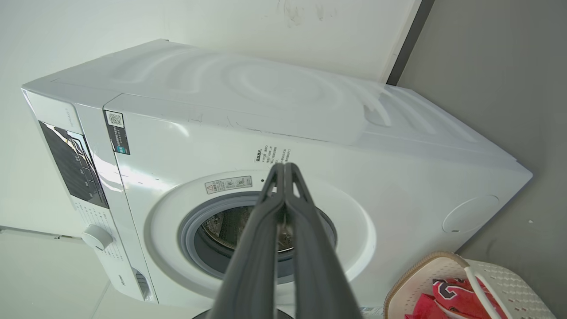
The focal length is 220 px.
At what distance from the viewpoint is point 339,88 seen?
589 mm

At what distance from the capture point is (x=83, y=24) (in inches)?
28.86

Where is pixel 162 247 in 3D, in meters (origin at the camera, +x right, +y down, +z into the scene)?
(-0.261, 0.197, 0.472)

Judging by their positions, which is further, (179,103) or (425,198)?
(425,198)

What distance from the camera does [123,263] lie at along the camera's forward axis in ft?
1.614

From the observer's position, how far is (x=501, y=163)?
1.266 feet

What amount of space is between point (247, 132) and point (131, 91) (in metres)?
0.192

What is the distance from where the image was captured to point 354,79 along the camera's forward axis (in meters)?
0.762

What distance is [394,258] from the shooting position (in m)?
0.502

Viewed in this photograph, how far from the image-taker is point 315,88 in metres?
0.544

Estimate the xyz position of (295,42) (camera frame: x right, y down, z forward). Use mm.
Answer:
(47, -421, 804)

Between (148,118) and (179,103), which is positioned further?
(179,103)

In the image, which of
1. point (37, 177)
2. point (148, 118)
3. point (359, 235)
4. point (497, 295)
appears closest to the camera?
point (148, 118)

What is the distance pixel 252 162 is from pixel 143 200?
8.12 inches

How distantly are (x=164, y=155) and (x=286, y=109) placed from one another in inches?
8.18

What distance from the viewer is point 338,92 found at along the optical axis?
56.2 cm

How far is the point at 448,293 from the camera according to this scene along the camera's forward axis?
436 millimetres

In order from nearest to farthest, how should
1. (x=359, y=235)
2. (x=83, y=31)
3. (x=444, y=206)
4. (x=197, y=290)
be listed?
(x=444, y=206) → (x=359, y=235) → (x=197, y=290) → (x=83, y=31)

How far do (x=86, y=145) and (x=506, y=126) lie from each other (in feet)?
2.590

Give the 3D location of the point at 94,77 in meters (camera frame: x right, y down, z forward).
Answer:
(-0.299, -0.126, 0.338)

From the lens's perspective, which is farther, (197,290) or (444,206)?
(197,290)

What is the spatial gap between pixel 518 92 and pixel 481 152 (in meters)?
0.178

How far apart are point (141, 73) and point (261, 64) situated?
1.081ft
